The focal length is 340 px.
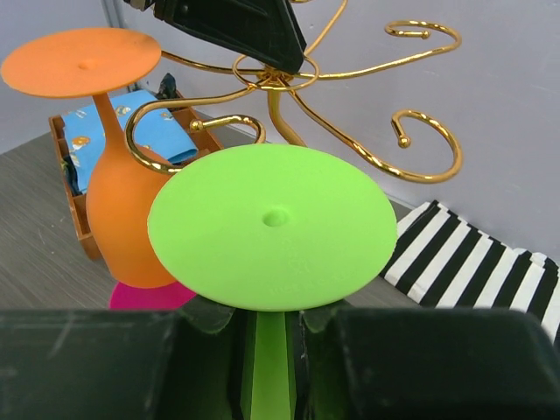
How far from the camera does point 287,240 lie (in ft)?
0.321

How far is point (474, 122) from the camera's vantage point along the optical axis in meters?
0.486

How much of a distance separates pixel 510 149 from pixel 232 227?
0.521 m

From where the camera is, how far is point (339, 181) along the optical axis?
0.121m

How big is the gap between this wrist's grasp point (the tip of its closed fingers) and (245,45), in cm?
13.0

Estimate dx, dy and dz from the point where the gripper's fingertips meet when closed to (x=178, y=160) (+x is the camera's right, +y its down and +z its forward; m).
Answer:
(-0.149, -0.101, 0.386)

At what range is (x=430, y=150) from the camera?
54.8 cm

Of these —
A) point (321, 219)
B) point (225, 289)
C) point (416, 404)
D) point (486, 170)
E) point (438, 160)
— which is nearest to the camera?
point (416, 404)

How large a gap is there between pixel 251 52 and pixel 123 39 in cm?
7.2

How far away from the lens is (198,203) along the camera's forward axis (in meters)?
0.109

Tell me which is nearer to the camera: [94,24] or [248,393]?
[248,393]

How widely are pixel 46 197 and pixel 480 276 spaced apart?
699mm

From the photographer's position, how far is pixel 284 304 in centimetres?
8.2

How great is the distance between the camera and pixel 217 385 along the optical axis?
59 millimetres

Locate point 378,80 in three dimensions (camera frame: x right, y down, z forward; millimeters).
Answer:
(160, -207, 530)

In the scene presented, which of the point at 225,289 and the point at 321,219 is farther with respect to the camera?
the point at 321,219

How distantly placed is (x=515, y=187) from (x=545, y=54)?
18.6 cm

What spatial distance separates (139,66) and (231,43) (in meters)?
0.059

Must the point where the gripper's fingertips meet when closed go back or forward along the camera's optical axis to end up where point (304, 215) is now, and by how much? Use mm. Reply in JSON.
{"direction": "back", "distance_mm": 43}

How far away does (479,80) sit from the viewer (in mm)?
453

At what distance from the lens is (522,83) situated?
1.406 ft

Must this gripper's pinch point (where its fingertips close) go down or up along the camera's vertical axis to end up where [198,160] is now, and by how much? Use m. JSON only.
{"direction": "up", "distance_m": 0.037}

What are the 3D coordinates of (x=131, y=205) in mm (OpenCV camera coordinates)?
(-96, -6, 228)

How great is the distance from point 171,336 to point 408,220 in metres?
0.566

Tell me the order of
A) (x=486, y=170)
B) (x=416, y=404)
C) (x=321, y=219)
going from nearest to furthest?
(x=416, y=404), (x=321, y=219), (x=486, y=170)

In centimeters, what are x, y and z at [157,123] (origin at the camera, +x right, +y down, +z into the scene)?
(-20.6, -15.7, 59.5)

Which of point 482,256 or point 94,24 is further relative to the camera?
point 94,24
